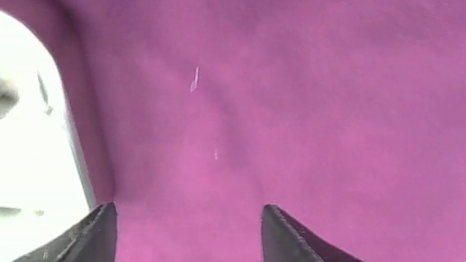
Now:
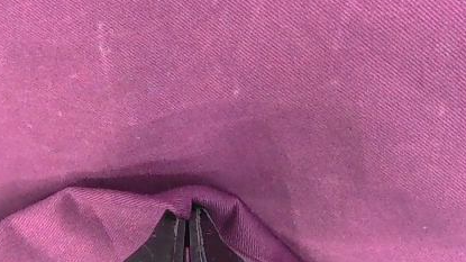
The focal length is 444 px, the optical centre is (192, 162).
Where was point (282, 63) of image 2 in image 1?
out of view
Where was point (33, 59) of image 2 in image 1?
out of view
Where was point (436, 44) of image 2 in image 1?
out of view
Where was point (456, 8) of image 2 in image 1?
out of view
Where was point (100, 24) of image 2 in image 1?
out of view
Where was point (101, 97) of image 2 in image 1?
out of view
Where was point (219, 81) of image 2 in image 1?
out of view
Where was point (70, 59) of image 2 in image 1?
out of view
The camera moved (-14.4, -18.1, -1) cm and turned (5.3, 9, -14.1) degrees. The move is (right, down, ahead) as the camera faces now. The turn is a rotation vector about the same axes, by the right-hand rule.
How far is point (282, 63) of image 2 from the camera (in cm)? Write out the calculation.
Same point in image 1: out of view, so can't triangulate
Estimated depth ≈ 11.5 cm
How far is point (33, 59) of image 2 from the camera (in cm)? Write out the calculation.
Same point in image 1: out of view, so can't triangulate
Estimated depth ≈ 12.6 cm
